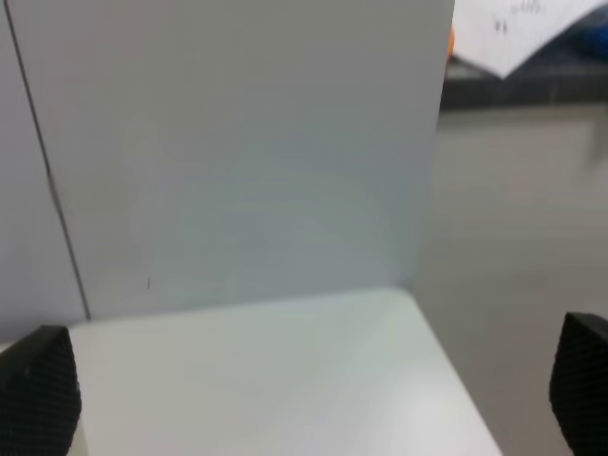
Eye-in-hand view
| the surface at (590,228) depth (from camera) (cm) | 118.8 |
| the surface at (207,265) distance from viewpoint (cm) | 62.1 |
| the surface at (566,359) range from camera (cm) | 11.9 |
